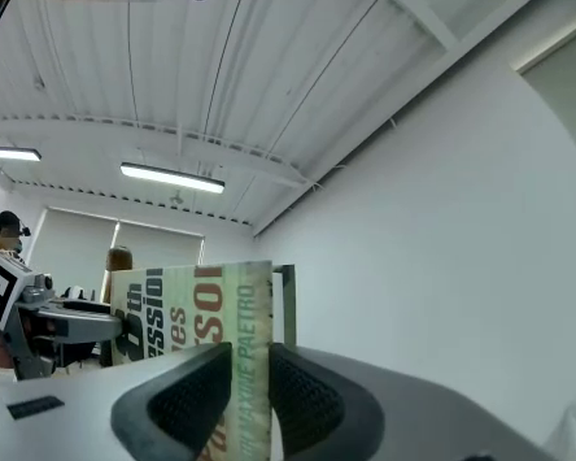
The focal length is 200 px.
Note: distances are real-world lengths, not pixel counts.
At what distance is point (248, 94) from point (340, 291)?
1.845 metres

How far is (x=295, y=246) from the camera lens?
2581 mm

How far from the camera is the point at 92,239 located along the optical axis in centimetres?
253.4

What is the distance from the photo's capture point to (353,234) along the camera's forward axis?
5.685ft

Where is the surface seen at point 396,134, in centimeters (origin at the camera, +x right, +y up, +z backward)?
(89.4, 78.6, -149.0)

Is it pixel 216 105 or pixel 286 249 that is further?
pixel 286 249

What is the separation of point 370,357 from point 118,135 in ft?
9.802

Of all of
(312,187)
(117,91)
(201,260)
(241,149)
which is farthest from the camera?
(201,260)

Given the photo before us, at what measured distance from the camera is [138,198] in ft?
9.315

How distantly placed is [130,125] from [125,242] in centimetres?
233.4

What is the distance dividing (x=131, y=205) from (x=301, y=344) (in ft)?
11.966

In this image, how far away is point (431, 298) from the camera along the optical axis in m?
1.017

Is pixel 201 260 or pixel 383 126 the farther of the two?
pixel 201 260

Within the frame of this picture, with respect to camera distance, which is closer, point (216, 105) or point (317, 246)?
point (216, 105)

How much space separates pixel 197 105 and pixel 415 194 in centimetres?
186.1

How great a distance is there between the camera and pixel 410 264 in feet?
3.949

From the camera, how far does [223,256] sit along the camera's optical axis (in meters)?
3.602

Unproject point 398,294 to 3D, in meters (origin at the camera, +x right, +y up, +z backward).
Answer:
(0.748, -0.401, -1.212)

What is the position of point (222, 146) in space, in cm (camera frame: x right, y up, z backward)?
(-67.1, 91.6, -195.9)

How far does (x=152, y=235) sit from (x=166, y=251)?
0.415m

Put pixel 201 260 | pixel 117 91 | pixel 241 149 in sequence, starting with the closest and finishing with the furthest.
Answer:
1. pixel 117 91
2. pixel 241 149
3. pixel 201 260

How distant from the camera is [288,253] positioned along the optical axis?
268.3 centimetres

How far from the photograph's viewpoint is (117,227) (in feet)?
9.278
